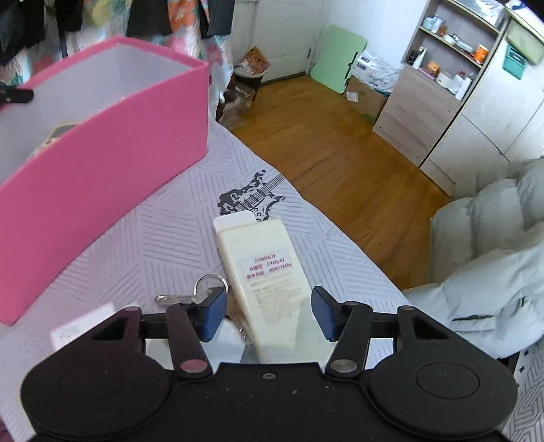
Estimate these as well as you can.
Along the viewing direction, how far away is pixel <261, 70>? 137.6 centimeters.
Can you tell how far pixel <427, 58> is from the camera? 112.0 centimeters.
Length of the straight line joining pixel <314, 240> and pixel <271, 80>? 197.3 centimeters.
